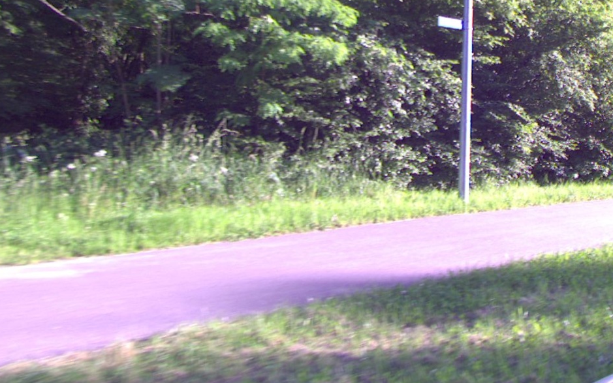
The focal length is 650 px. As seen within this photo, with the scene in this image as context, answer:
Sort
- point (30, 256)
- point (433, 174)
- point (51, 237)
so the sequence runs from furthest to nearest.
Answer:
1. point (433, 174)
2. point (51, 237)
3. point (30, 256)

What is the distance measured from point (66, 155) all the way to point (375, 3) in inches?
272

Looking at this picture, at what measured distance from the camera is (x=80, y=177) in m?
9.46

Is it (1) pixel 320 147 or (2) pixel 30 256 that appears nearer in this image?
(2) pixel 30 256

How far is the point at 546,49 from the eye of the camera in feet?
43.3

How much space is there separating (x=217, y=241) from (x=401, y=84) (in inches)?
184

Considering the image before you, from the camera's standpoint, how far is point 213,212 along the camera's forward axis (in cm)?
896

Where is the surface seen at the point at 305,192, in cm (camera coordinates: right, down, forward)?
(1, 1, 1069)

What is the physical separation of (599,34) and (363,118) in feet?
18.1

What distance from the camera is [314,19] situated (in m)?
11.3

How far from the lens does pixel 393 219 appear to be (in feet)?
31.8

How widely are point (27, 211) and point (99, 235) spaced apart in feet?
4.56

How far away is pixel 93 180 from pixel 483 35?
779cm

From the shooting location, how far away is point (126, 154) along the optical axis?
10596 mm

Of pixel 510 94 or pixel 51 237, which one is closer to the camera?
pixel 51 237

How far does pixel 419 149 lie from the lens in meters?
12.6

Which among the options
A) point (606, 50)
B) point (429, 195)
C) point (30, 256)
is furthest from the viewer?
point (606, 50)

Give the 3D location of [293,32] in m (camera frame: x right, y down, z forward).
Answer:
(-0.19, -2.33, 9.79)

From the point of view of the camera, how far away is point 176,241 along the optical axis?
790 cm

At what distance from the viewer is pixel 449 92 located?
12650 mm

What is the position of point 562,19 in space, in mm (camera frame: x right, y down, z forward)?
(5616, -3628, 13550)

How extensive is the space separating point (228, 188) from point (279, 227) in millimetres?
1726
